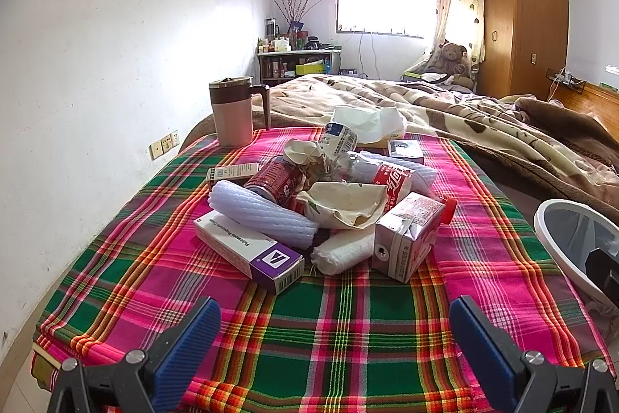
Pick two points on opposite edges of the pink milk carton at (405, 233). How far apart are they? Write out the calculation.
True span ≈ 8.1 cm
Endpoints: (383, 272), (427, 196)
Span in pixels = √((427 - 383)² + (272 - 196)²) = 88 px
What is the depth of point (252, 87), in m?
0.46
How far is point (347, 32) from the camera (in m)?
2.29
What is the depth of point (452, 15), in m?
1.91
